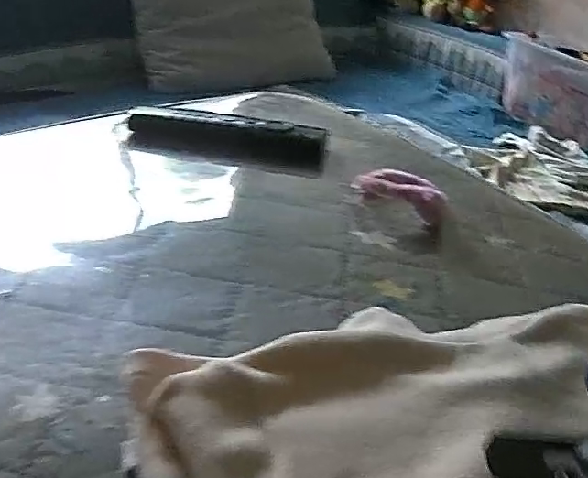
<question>Along the optical axis, what's the offset from the cream cloth located at x=339, y=443 to the spot at x=362, y=262?</question>
<answer>The additional distance from the camera to the spot at x=362, y=262, beyond the cream cloth located at x=339, y=443, is 163 mm.</answer>
<question>What is the true 3D distance from the cream cloth located at x=339, y=443 to the spot at x=525, y=96?</question>
<answer>The segment joining the cream cloth located at x=339, y=443 and the spot at x=525, y=96 has a length of 1810 mm.</answer>
<question>Judging from the image, how far is the spot at x=473, y=222 from the glossy quilted table located at x=2, y=279?</question>
<answer>As the crow flies, the spot at x=473, y=222 to the glossy quilted table located at x=2, y=279 is 309 mm.</answer>
<question>quick check: the glossy quilted table located at x=2, y=279 or the spot at x=374, y=461 closer to cam?</question>
<answer>The glossy quilted table located at x=2, y=279 and the spot at x=374, y=461 differ in depth, and the closer of them is the spot at x=374, y=461.</answer>
<question>Please tell me whether the spot at x=429, y=100 or the spot at x=473, y=222 is farther from the camera.</question>
<answer>Between the spot at x=473, y=222 and the spot at x=429, y=100, the one that lies farther from the camera is the spot at x=429, y=100.</answer>
<question>What distance is there between the spot at x=362, y=262 and the spot at x=374, y=461?</question>
<answer>The straight-line distance between the spot at x=362, y=262 and the spot at x=374, y=461 is 182 mm.</answer>
